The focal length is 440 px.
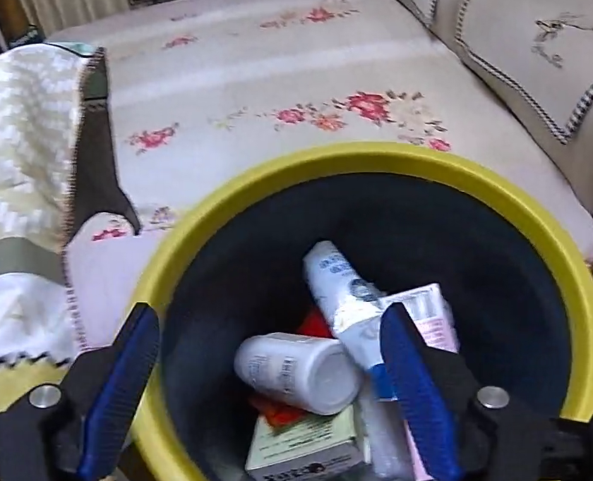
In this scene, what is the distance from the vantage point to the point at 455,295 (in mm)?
279

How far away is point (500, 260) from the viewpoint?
241 millimetres

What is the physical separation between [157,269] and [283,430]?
0.134m

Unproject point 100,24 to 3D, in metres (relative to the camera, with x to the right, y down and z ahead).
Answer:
(-1.061, -1.168, 1.977)

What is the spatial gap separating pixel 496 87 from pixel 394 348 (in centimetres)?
114.5

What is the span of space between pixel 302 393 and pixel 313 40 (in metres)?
1.434

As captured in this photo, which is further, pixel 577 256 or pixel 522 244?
pixel 522 244

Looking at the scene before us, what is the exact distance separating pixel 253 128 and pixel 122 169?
0.361 meters

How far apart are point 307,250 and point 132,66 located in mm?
1505

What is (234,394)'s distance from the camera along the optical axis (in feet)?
0.954

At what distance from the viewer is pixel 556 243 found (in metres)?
0.200

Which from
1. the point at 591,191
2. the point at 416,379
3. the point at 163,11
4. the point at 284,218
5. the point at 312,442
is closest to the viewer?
the point at 416,379

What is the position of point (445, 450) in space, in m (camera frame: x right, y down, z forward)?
(0.028, 0.039, 0.070)

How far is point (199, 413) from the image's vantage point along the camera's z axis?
0.238 metres

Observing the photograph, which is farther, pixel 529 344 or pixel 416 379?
pixel 529 344

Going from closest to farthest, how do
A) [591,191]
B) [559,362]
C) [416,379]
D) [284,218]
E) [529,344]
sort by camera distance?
[416,379], [559,362], [529,344], [284,218], [591,191]

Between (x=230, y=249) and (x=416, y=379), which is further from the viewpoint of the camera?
(x=230, y=249)

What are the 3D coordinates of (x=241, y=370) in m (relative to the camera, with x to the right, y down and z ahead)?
(-0.037, 0.089, 0.285)

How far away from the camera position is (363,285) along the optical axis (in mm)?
271

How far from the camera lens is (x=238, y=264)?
10.46 inches

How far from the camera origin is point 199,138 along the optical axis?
3.597 ft

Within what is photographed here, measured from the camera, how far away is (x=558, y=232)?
20.3 centimetres

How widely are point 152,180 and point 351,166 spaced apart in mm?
834
